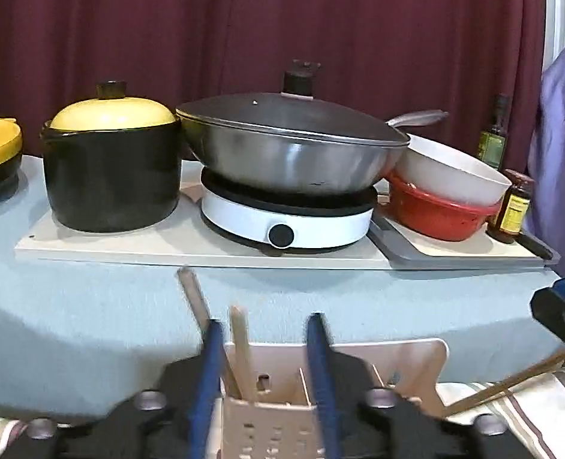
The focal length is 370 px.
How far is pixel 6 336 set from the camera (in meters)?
0.334

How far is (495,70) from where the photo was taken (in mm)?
744

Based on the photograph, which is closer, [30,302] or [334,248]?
[30,302]

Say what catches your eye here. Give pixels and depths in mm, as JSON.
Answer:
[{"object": "black pot", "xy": [111, 159], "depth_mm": 424}, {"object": "lidded wok", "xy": [288, 147], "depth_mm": 388}, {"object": "thin chopstick", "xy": [510, 384], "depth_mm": 211}, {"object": "beige perforated utensil holder", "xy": [276, 447], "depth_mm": 230}, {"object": "pale blue cloth", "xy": [18, 303], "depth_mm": 338}]

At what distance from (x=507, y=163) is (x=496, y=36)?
1.079 feet

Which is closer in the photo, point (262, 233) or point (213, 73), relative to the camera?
point (262, 233)

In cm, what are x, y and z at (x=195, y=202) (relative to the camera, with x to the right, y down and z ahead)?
(-14.3, -4.4, 59.0)

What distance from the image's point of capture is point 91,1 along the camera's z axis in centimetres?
63.9

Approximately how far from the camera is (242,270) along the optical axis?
0.445 m

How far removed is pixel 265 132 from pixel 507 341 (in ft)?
1.542

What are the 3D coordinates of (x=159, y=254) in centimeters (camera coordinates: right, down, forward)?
(-15.4, 3.1, 44.0)

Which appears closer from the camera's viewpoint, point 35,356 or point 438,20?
point 35,356

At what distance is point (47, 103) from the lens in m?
0.695

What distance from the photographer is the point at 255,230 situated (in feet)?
1.434

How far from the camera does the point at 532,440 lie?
325mm

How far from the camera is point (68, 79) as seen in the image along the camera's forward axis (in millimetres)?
707

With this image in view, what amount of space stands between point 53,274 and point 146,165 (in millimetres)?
188

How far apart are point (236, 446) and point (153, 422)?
0.193 meters
